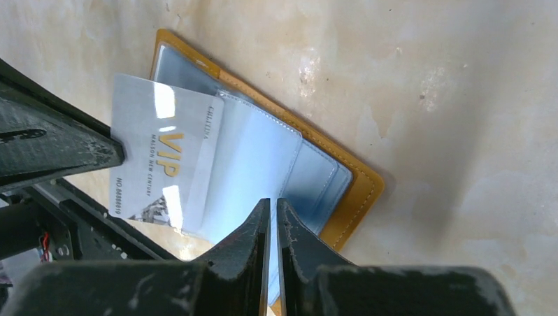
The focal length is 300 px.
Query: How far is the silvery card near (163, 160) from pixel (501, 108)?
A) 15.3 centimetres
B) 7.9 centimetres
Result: A
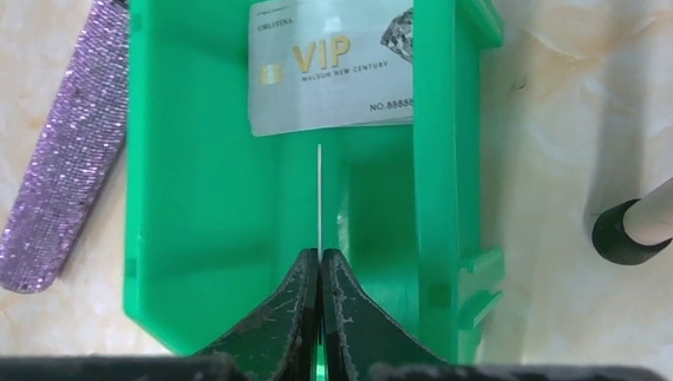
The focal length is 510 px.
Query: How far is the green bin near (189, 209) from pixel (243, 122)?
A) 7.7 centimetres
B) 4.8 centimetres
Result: B
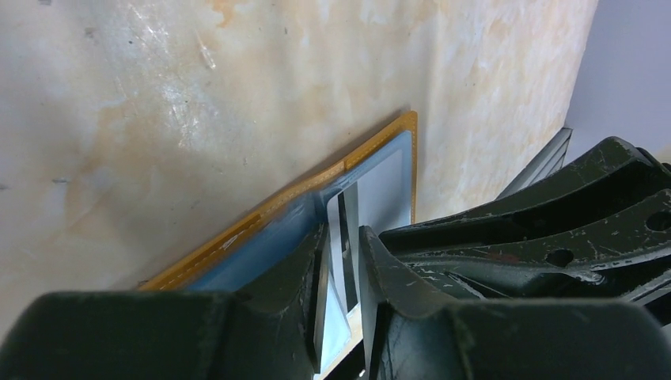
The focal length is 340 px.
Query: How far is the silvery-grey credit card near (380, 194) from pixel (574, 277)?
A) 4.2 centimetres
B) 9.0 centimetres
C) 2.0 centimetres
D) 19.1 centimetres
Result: B
